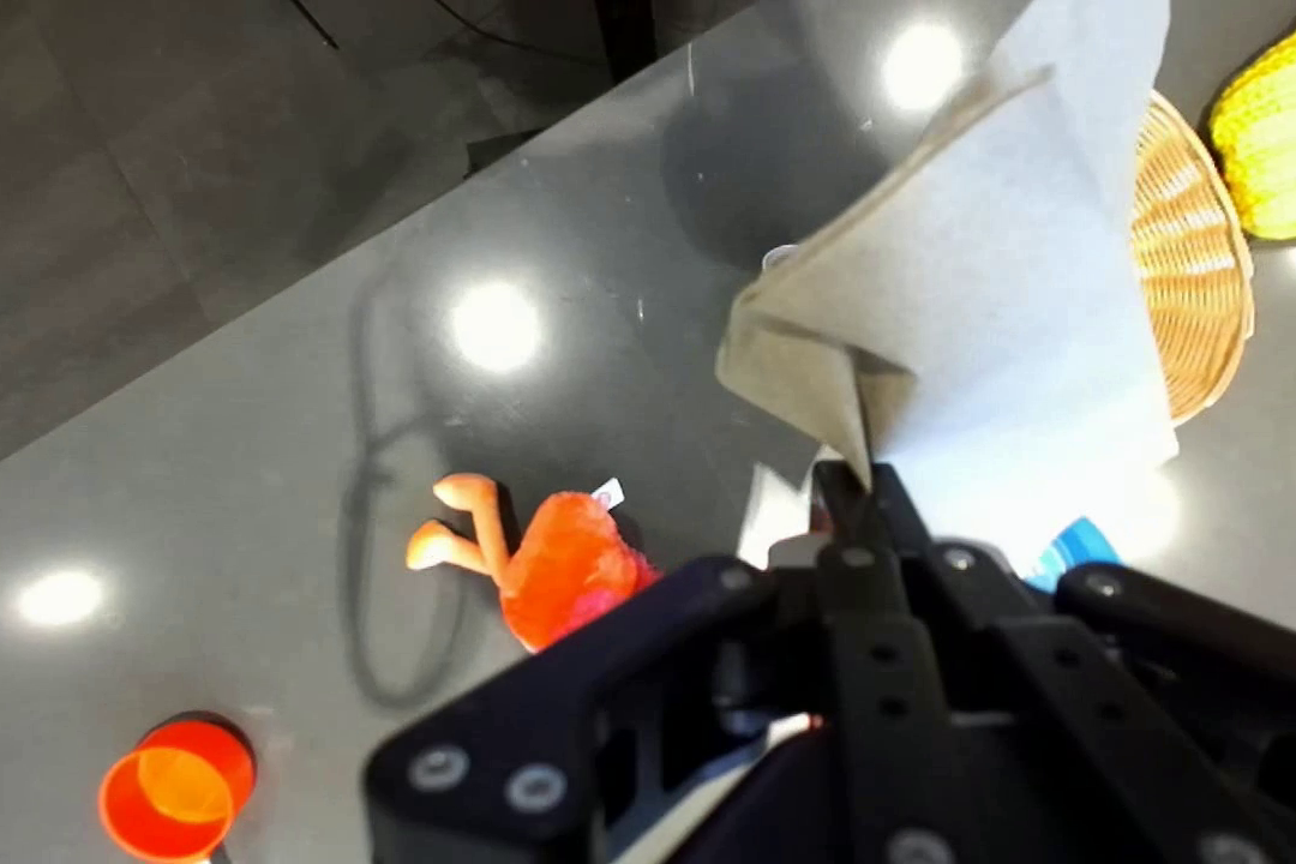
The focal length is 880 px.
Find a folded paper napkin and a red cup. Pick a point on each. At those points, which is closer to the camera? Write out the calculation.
Folded paper napkin: at (978, 300), depth: about 14.8 cm
Red cup: at (180, 785), depth: about 52.8 cm
Compare the depths: 14.8 < 52.8
Closer to the camera: folded paper napkin
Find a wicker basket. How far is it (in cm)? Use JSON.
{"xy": [1187, 264], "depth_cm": 53.9}
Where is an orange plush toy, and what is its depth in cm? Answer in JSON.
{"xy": [567, 574], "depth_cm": 48.0}
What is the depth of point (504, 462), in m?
0.56
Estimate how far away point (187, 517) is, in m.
0.56
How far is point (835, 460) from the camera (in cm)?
16.6
